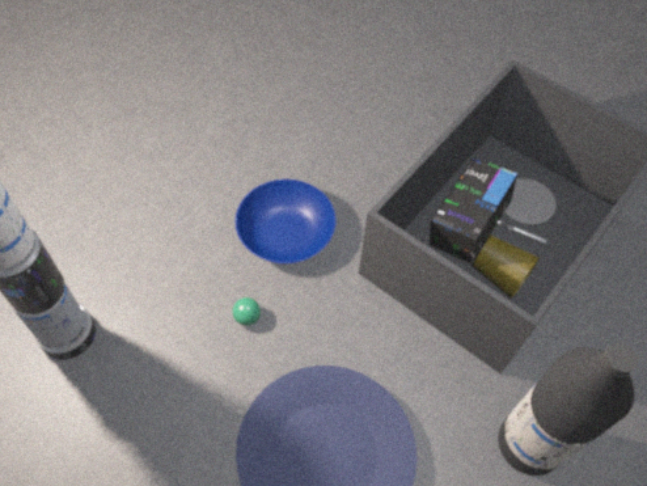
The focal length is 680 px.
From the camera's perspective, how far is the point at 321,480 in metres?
0.91

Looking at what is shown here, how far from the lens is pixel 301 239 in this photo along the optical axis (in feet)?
3.62

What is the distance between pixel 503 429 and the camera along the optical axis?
923 millimetres

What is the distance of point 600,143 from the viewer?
1.08 metres

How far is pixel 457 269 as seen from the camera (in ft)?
2.92

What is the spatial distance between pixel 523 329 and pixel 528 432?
0.13 metres

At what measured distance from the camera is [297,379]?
96.2 cm

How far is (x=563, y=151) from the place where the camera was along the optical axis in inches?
44.94

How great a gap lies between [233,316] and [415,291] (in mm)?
269

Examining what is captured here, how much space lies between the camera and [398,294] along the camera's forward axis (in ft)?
3.39

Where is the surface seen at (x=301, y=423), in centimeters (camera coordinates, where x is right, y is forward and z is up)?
(-3.1, 94.3, -25.2)

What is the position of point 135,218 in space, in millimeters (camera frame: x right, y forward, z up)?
(-313, 1119, 41)

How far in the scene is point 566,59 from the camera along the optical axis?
4.386ft

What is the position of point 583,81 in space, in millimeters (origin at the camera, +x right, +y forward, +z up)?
(487, 1307, 302)

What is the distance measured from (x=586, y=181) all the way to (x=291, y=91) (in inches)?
21.37
